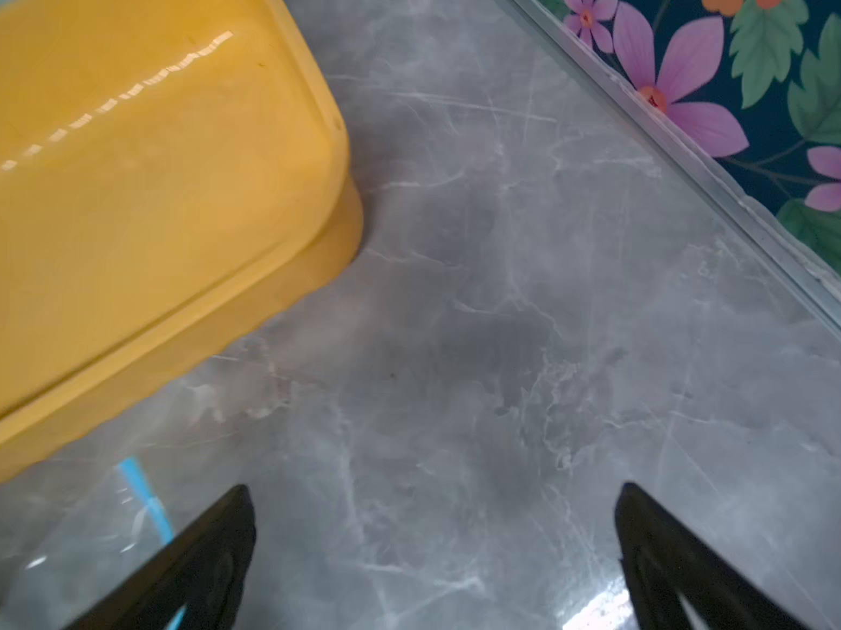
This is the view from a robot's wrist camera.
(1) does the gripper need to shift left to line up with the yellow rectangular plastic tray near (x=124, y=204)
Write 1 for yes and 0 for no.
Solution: 1
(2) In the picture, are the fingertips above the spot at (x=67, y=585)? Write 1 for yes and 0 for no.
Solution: 1
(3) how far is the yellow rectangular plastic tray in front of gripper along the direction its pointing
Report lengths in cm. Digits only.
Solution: 20.6
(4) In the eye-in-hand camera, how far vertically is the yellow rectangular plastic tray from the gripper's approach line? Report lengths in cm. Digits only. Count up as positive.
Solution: 2.6
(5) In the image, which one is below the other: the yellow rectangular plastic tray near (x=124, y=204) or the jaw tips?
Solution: the jaw tips
